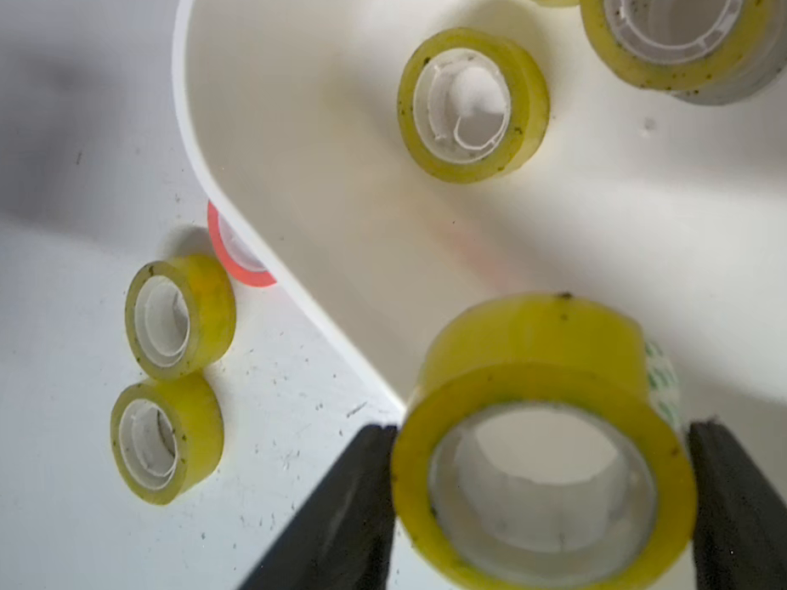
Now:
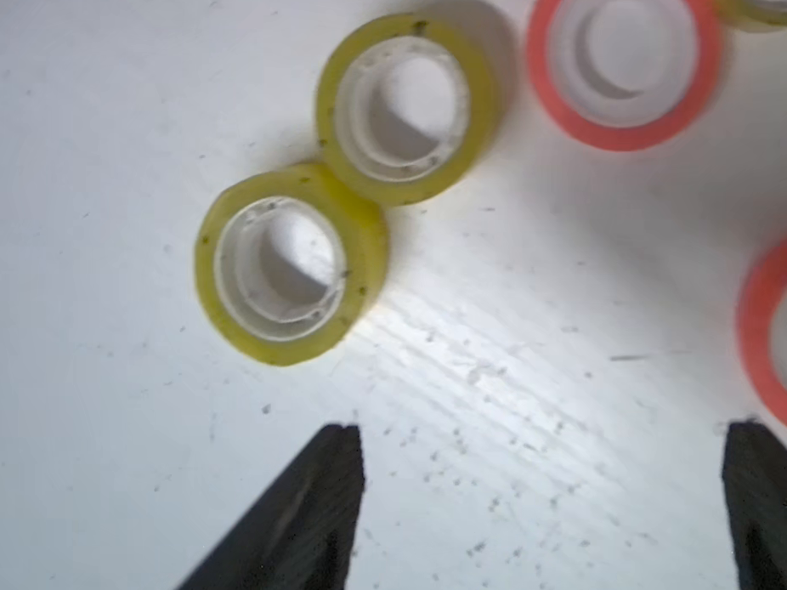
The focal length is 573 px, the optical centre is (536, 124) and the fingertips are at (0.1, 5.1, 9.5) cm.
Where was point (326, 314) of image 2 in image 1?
[176, 460]
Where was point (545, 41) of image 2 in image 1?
[218, 242]
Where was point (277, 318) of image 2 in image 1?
[163, 474]
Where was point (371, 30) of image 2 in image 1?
[133, 284]
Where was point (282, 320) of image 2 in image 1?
[166, 474]
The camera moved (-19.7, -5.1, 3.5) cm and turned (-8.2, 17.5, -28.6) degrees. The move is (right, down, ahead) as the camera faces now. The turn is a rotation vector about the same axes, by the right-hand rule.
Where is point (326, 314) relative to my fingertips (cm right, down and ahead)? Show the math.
In image 1: (176, 460)
Lens distortion: small
Corrected for the turn = (176, 460) rotated by (8.2, -17.5, 28.6) degrees = (-248, 138)
Shift in x = -248 - 326 = -574 px
Pixels from centre = -248 - 536 = -784 px
Depth = (focal length · move right - pixels from centre · move ahead) / shift = (573 · (-19.7) - (-784) · 3.5) / (-574) = (-11288.1 - (-2744)) / (-574) = -8544.1 / (-574) = 14.9 cm
Right of the camera ≈ -5.5 cm
Down from the camera ≈ 4.6 cm
Offset = (right, down, depth) - fingertips = (-5.5, 4.6, 14.9) - (0.1, 5.1, 9.5) = (-5.6, -0.5, 5.4) cm
If I closed now, would that point be between the fingertips? no
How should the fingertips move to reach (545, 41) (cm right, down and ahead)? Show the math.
In image 1: (218, 242)
Lens distortion: small
Corrected for the turn = (218, 242) rotated by (8.2, -17.5, 28.6) degrees = (-65, -81)
Shift in x = -65 - 545 = -610 px
Pixels from centre = -65 - 536 = -601 px
Depth = (focal length · move right - pixels from centre · move ahead) / shift = (573 · (-19.7) - (-601) · 3.5) / (-610) = (-11288.1 - (-2103.5)) / (-610) = -9184.6 / (-610) = 15.1 cm
Right of the camera ≈ 0.2 cm
Down from the camera ≈ -2.0 cm
Offset = (right, down, depth) - fingertips = (0.2, -2.0, 15.1) - (0.1, 5.1, 9.5) = (0.1, -7.1, 5.6) cm
If I closed now, would that point be between the fingertips? no
